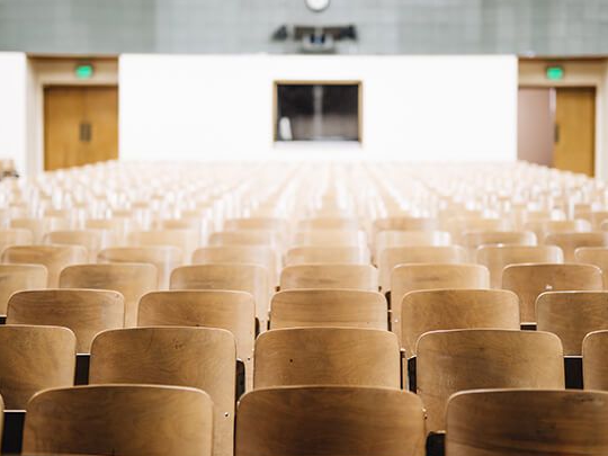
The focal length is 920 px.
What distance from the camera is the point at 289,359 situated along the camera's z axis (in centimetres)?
275

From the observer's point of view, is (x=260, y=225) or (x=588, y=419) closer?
(x=588, y=419)

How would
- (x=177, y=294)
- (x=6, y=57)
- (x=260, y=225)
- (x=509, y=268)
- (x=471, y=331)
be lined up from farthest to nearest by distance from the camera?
(x=6, y=57), (x=260, y=225), (x=509, y=268), (x=177, y=294), (x=471, y=331)

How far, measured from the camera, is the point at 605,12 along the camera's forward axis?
62.1 feet

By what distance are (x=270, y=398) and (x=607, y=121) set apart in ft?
63.2

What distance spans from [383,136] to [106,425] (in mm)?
17817

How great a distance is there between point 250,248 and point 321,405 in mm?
2753

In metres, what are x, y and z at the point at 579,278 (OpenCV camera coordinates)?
(1.22, 0.22, 4.06)

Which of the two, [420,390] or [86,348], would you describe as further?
[86,348]

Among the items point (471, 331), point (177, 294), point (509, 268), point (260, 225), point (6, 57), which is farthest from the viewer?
point (6, 57)

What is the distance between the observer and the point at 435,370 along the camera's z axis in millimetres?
2718

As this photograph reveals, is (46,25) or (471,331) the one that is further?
(46,25)

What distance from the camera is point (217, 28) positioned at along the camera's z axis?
19125 millimetres

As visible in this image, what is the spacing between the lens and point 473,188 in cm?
992

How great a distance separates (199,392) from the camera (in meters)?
2.10

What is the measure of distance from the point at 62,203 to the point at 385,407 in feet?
22.2

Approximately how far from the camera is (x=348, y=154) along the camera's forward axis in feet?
64.6

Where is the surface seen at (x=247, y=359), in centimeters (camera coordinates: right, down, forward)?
(-21, 49, 346)

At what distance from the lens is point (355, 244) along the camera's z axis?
5519mm

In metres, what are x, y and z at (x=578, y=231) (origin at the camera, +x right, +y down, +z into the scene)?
(1.74, 0.02, 5.81)

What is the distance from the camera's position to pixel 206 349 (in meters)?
2.75

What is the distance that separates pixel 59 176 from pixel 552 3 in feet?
37.3

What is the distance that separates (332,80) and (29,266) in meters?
15.5
